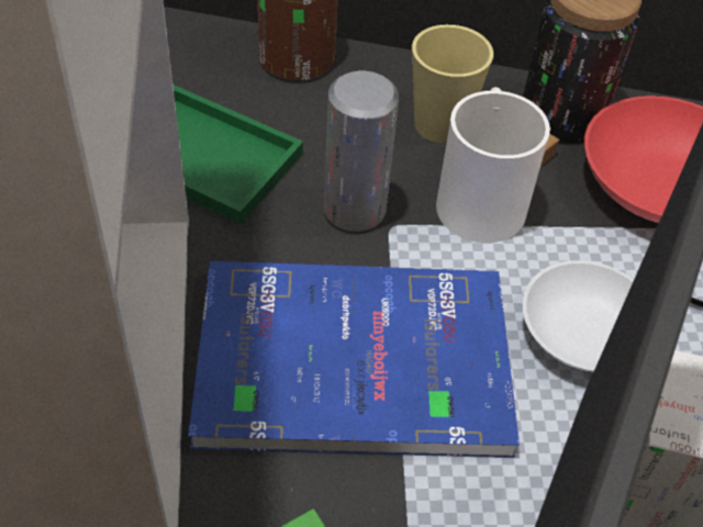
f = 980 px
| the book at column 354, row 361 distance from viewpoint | 71 centimetres |
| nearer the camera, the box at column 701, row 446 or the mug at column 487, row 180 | the box |
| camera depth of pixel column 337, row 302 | 75 centimetres |
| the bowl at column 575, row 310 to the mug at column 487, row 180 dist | 12 centimetres |
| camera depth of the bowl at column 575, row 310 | 77 centimetres |
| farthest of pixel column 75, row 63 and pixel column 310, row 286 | pixel column 310, row 286 |
